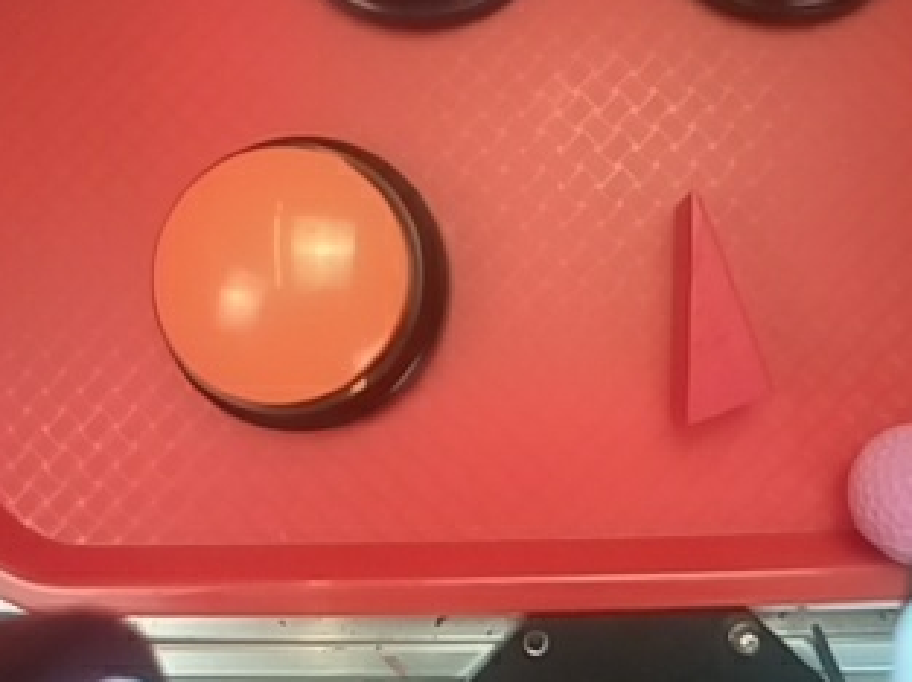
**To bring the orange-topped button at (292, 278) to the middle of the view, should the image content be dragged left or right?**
right

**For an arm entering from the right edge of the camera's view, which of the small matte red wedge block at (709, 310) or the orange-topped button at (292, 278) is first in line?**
the small matte red wedge block

